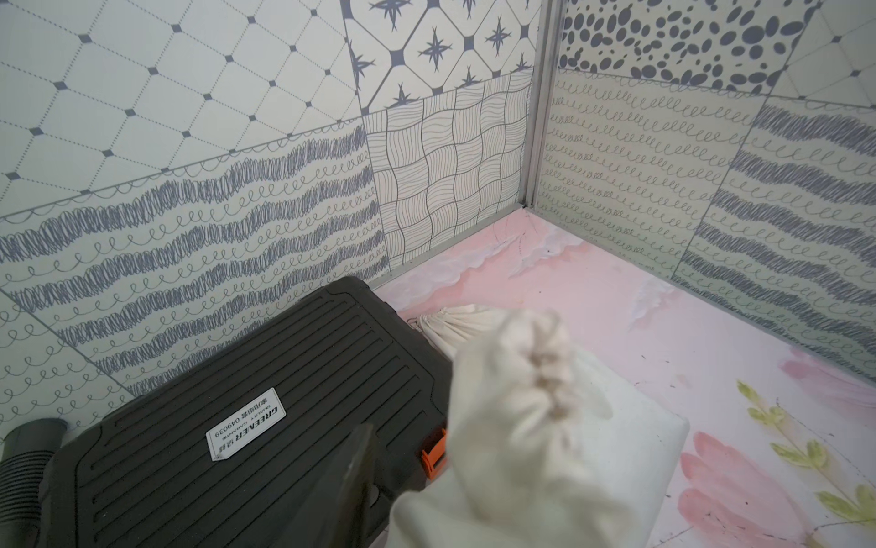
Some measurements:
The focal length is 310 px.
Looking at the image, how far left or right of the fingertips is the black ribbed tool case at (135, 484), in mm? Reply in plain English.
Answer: The lateral move that lines the hand up with the black ribbed tool case at (135, 484) is 271 millimeters to the left.
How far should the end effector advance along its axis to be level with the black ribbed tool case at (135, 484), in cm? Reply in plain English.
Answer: The black ribbed tool case at (135, 484) lies ahead of the gripper tips, along the gripper axis, by 10 centimeters.
